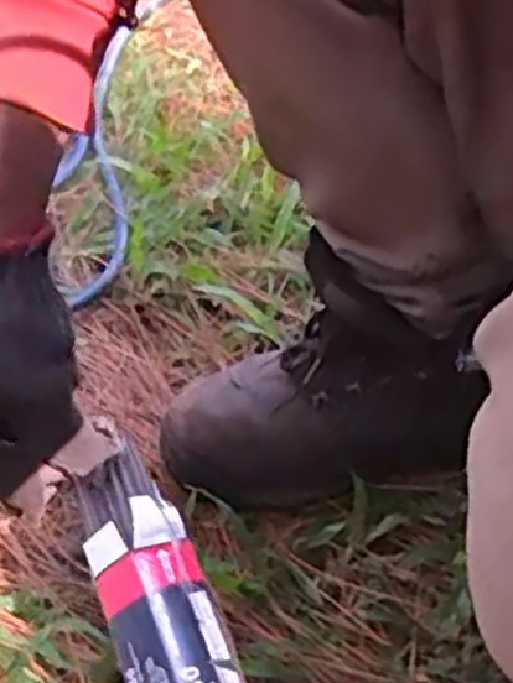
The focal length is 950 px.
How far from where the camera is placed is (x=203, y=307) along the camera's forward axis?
744mm

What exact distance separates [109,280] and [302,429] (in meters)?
0.244

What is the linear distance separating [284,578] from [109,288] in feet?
1.043

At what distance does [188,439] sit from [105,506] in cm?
14.7

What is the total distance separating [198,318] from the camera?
746 mm

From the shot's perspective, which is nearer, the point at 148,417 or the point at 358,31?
the point at 358,31

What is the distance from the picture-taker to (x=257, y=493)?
0.616 m

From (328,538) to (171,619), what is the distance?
182 mm

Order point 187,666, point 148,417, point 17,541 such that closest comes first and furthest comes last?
point 187,666, point 17,541, point 148,417

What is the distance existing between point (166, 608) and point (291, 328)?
355mm

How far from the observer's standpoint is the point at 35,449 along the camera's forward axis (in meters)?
0.459

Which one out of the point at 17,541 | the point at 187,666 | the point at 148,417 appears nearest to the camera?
the point at 187,666

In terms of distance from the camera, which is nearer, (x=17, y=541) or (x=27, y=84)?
(x=27, y=84)

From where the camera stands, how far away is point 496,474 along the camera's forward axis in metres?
0.187

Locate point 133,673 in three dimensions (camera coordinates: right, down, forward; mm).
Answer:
(-56, 154, 422)

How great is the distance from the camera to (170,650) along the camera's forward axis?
16.49 inches

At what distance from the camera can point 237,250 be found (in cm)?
82.1

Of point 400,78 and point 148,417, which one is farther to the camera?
point 148,417

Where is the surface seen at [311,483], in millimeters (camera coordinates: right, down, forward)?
(35, 93, 619)

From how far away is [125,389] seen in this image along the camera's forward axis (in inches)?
27.16

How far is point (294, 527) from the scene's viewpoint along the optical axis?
59.8 cm

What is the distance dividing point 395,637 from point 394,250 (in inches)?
8.62

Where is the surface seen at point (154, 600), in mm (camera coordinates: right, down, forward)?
(-47, 122, 432)
